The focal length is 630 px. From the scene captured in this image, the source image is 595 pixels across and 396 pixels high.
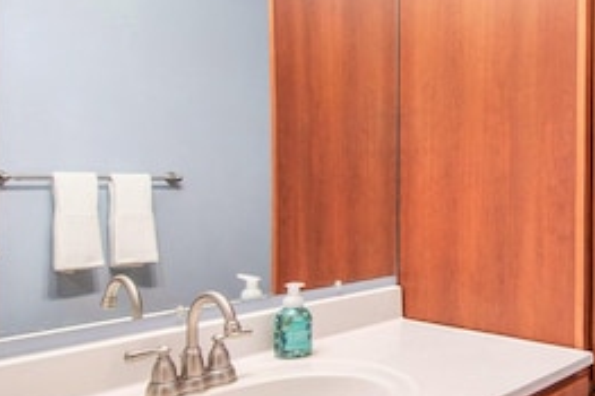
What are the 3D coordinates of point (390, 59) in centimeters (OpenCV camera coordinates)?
(25, -36, 163)

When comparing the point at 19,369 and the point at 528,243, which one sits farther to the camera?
the point at 528,243

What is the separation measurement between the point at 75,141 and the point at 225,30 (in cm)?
37

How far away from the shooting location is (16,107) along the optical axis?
3.76ft

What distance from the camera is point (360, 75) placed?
1.60 metres

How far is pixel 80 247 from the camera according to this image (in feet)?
3.98

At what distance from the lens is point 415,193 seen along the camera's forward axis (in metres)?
1.57

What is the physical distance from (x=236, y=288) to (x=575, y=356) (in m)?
0.72

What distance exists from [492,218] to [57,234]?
33.5 inches

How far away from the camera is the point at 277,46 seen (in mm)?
1455

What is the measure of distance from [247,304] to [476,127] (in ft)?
2.11

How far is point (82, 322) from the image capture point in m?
1.20

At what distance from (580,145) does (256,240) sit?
28.2 inches

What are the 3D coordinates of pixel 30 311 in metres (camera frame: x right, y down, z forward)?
(-0.40, 0.18, 1.16)

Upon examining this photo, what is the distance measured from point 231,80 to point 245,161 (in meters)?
0.17

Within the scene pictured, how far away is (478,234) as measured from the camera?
1.43 metres

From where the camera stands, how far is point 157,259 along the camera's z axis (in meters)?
1.29

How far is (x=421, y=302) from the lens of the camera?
61.7 inches

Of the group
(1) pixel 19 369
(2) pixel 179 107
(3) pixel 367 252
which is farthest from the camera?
(3) pixel 367 252

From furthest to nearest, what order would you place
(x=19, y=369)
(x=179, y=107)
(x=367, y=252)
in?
(x=367, y=252), (x=179, y=107), (x=19, y=369)

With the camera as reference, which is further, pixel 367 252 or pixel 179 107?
pixel 367 252

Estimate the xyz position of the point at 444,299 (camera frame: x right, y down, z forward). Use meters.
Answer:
(0.36, 0.25, 1.51)
